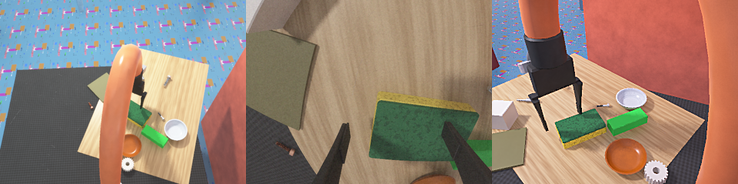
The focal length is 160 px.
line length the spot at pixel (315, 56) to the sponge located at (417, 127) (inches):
4.8
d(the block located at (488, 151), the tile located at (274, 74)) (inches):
11.3
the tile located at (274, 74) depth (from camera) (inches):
6.0
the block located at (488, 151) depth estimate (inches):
6.2
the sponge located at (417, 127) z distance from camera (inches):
5.6
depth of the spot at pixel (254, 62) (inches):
5.8
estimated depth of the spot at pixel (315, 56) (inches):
5.8
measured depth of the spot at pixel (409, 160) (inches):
6.4
